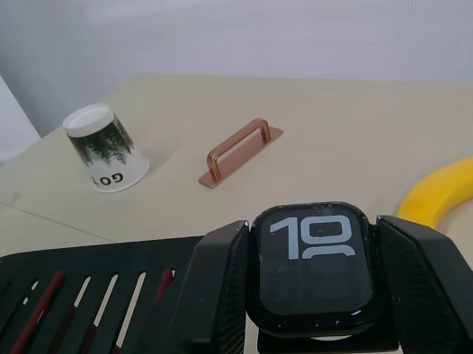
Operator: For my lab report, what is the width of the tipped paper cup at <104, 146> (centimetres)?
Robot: Just about 6.3 centimetres.
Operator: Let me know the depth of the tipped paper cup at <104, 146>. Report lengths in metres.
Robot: Somewhere near 0.428 metres.
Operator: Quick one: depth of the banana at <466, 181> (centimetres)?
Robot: Close to 32.0 centimetres.
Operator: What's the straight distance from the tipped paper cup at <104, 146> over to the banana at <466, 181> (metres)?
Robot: My estimate is 0.396 metres.
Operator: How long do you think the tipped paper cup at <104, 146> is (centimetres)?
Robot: It measures roughly 11.4 centimetres.
